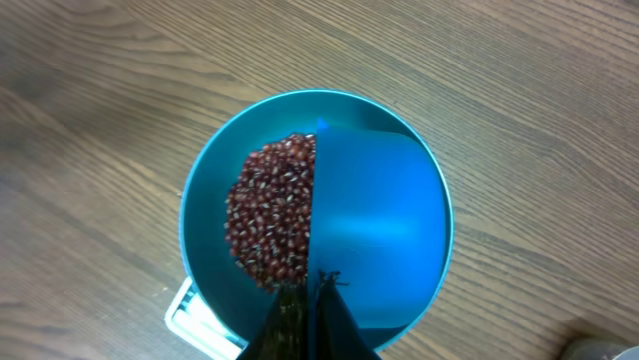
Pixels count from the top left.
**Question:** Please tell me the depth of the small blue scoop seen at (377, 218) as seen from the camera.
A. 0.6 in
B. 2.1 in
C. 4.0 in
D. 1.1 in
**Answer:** C. 4.0 in

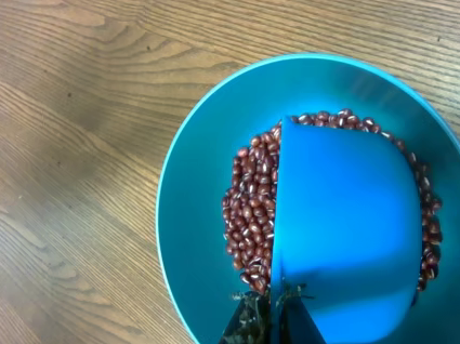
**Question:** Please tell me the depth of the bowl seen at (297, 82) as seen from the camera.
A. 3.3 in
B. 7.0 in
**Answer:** B. 7.0 in

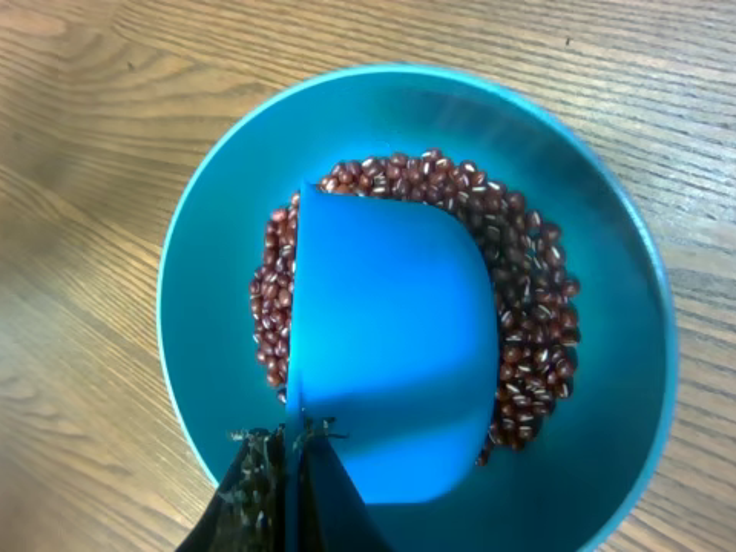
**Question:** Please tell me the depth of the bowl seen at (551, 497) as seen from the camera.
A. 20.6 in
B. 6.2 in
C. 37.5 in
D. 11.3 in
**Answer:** B. 6.2 in

